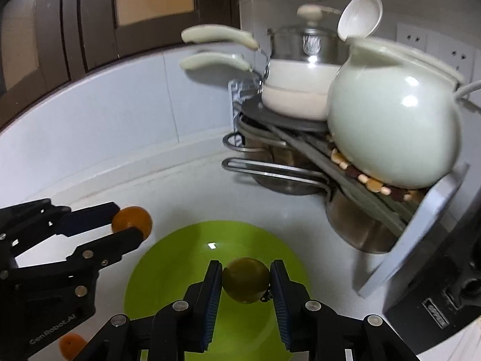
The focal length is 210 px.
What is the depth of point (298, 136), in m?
0.26
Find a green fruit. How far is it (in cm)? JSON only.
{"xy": [245, 284], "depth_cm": 10.8}
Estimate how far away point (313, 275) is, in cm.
25.4
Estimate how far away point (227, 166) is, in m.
0.30
